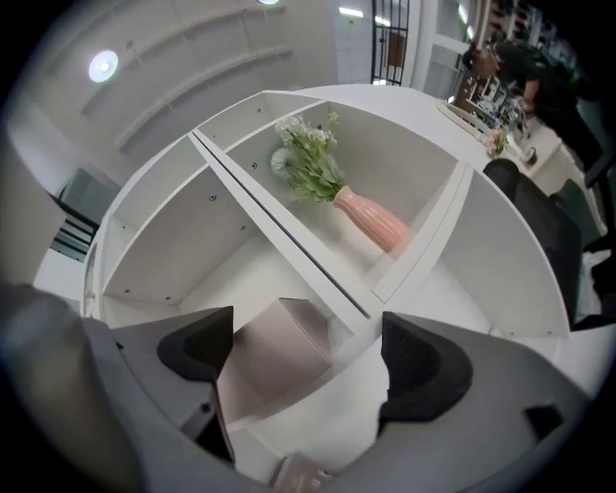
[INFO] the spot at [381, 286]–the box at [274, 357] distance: 0.098 m
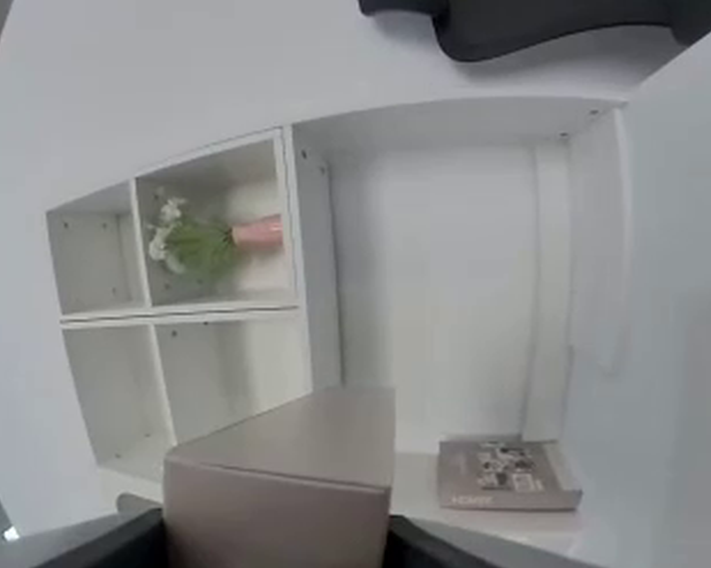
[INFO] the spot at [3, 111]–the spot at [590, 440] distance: 2.122 m
